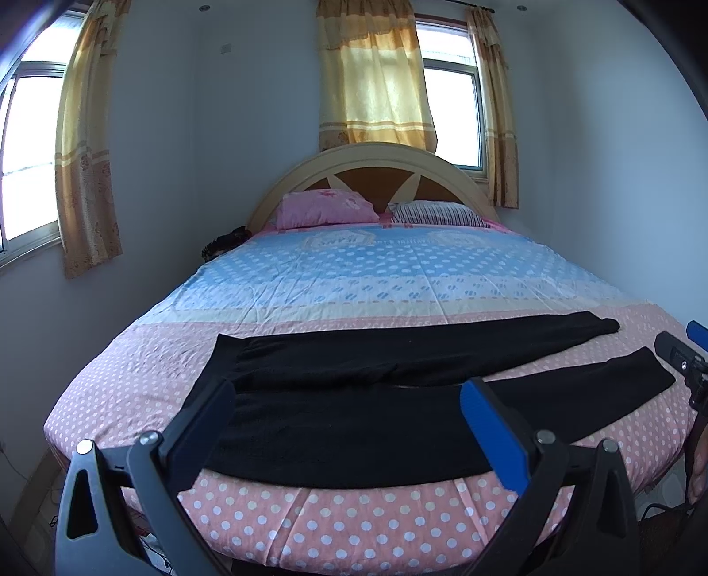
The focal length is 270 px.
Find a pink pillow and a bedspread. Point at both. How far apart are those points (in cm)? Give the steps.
Pink pillow: pixel (305, 208), depth ≈ 150.6 cm
Bedspread: pixel (370, 274), depth ≈ 77.8 cm
Offset in the image plane ≈ 55.8 cm
Depth offset = 150.6 − 77.8 = 72.8 cm
Total distance = √(offset in the image plane² + depth offset²) = √(55.8² + 72.8²) = 91.7 cm
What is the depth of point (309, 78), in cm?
152.3
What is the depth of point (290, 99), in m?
1.601
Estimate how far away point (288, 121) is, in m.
1.683
